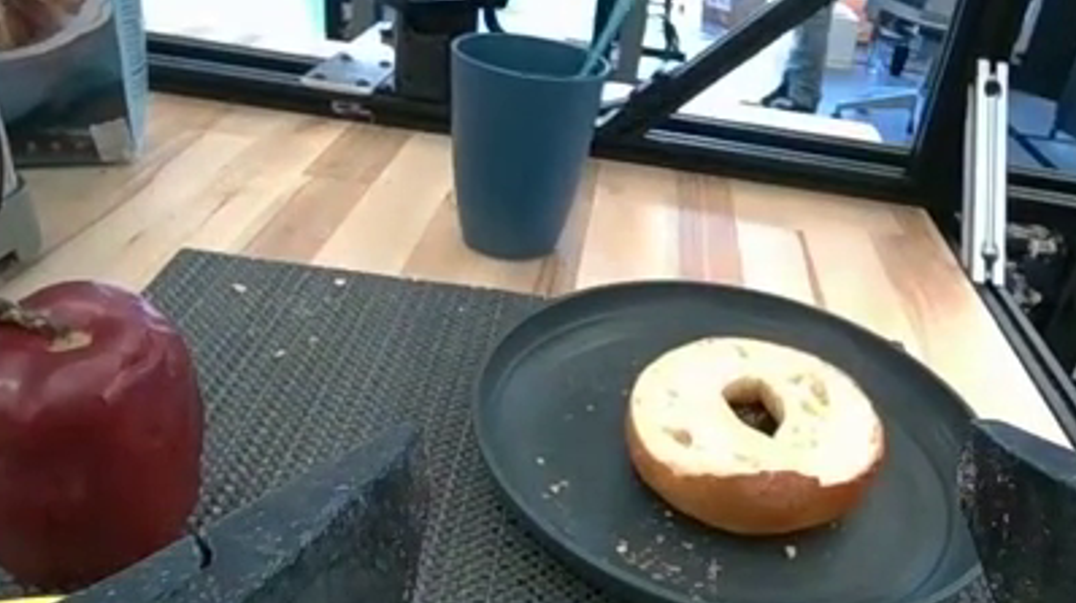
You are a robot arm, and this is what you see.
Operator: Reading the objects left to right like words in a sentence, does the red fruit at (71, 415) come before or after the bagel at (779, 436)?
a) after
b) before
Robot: b
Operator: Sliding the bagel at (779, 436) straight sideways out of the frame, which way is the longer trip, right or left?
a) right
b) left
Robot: b
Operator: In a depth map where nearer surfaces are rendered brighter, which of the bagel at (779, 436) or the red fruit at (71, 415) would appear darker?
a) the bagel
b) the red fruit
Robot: a
